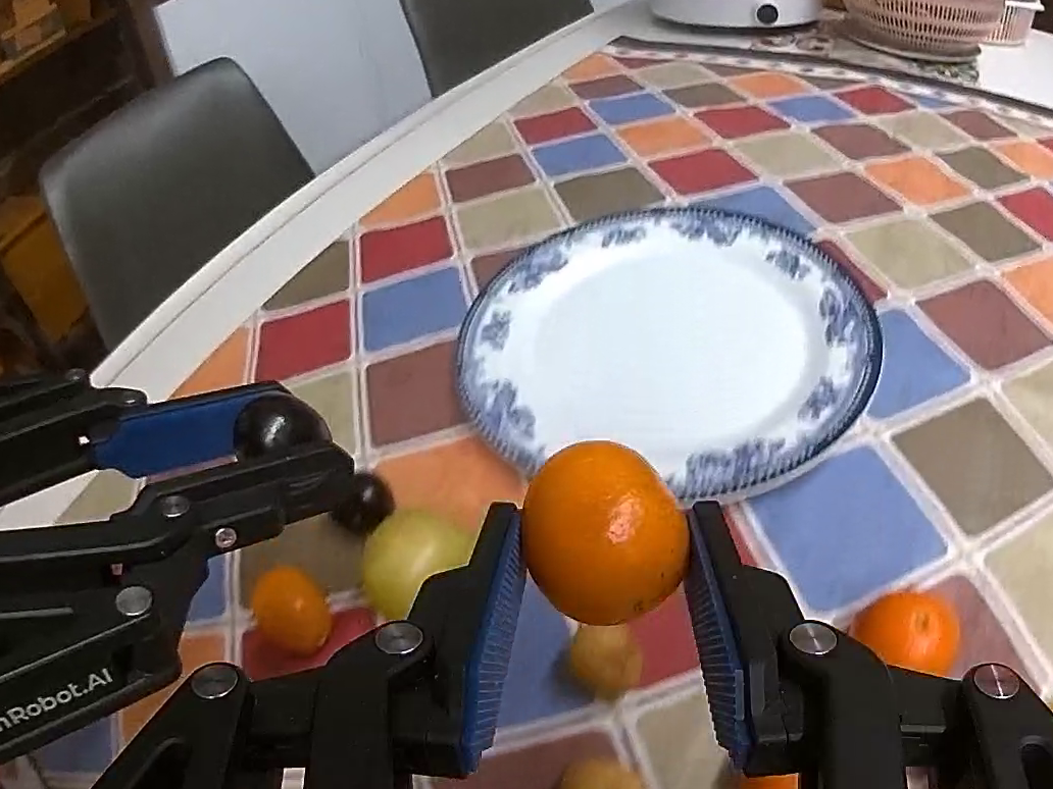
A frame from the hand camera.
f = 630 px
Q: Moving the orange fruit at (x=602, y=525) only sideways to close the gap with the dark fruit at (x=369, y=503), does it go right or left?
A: left
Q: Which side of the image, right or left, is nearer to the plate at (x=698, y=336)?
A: right
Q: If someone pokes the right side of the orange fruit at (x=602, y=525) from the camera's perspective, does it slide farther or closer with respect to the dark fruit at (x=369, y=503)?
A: closer
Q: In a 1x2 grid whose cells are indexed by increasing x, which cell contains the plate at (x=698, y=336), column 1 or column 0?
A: column 1
